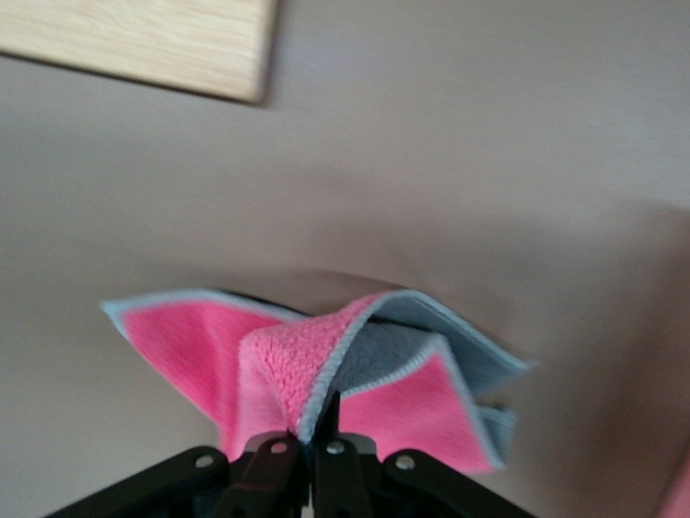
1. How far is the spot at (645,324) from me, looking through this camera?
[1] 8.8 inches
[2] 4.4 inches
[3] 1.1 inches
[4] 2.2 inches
1
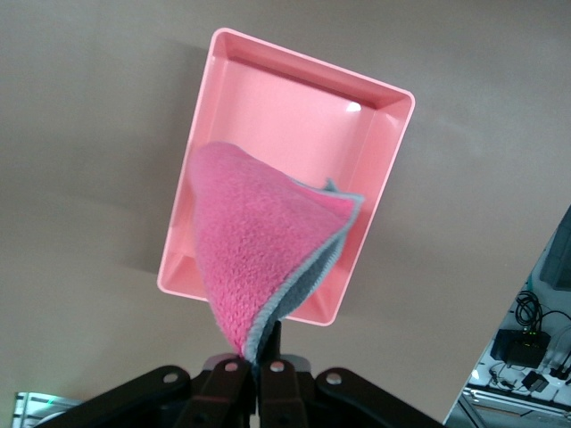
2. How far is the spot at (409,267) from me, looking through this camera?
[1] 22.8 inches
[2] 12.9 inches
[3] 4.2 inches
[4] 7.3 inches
1
